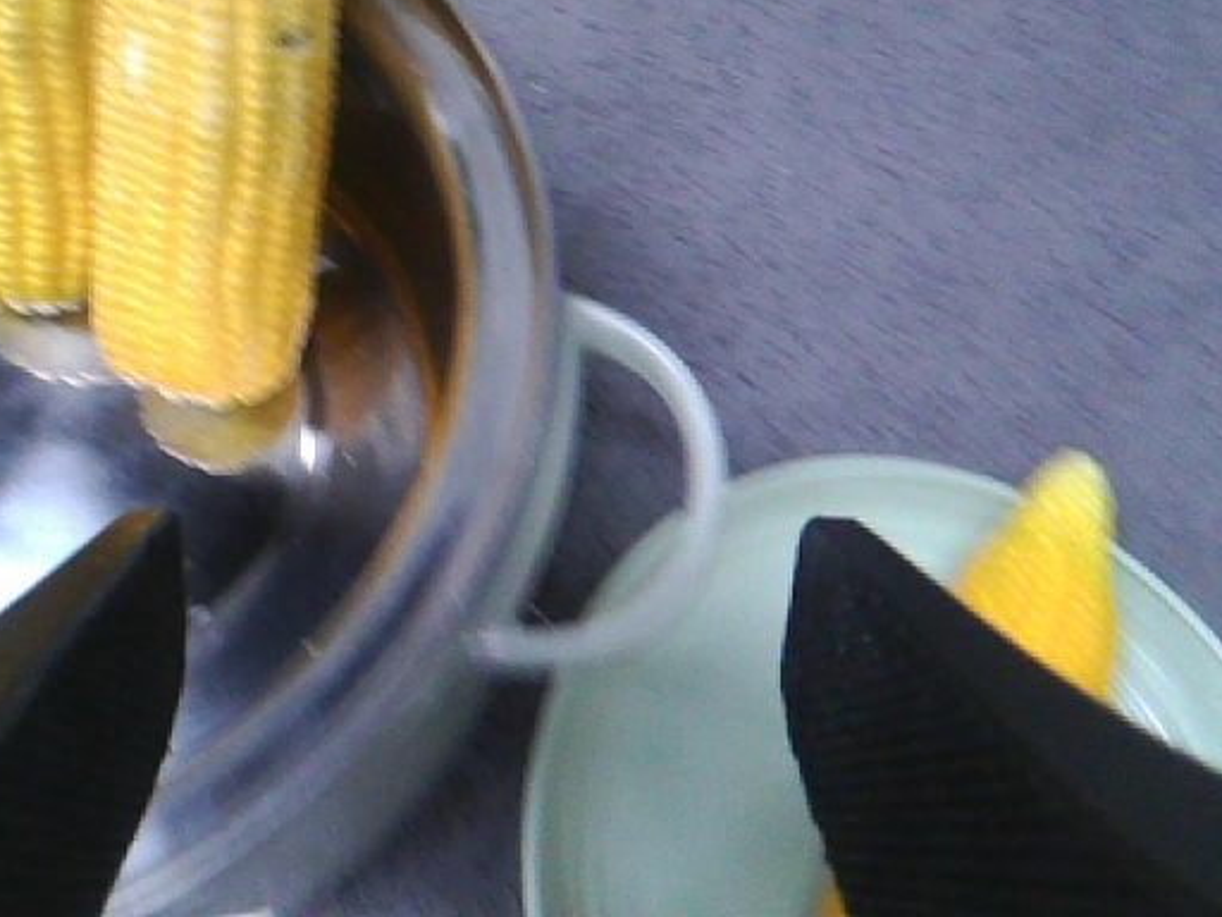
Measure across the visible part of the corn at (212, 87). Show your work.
Actual size ≈ 5.0 cm
Edges: (95, 85), (329, 89)
Size in pixels = sqrt((329 - 95)^2 + (89 - 85)^2) = 234 px
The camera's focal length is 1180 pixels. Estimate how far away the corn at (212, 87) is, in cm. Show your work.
Depth = focal length * actual size / size in pixels = 1180 * 5.0 / 234 = 25.2 cm
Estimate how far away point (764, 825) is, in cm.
31.1
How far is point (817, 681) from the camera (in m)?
0.108
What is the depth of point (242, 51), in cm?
24.5
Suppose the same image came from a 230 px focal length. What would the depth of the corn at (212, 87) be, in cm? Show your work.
Depth = focal length * actual size / size in pixels = 230 * 5.0 / 234 = 4.9 cm
